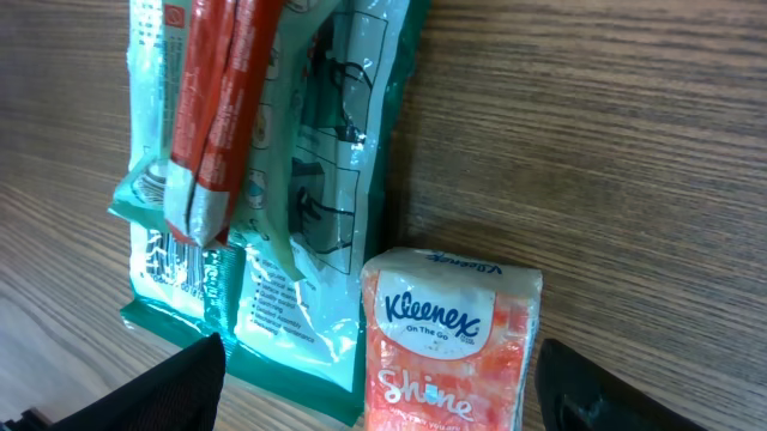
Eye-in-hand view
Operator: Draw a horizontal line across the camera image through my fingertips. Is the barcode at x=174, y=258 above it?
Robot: yes
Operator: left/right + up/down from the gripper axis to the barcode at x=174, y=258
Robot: 99 millimetres left / 25 millimetres down
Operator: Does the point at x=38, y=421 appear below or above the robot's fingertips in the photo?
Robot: below
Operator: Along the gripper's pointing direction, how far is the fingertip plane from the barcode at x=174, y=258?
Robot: 88 millimetres
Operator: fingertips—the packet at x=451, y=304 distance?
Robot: 30 millimetres
